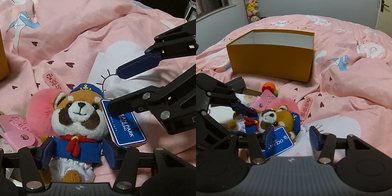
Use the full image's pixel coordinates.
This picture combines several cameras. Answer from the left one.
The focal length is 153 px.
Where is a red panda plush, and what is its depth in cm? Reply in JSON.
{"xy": [78, 119], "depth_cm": 13.6}
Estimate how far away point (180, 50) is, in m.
0.122
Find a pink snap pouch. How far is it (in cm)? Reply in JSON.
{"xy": [17, 131], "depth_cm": 16.9}
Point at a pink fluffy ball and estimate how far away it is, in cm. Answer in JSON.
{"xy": [40, 108], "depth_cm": 17.8}
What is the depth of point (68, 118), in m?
0.140
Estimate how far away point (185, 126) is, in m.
0.082
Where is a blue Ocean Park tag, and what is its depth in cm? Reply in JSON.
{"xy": [126, 127], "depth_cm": 13.5}
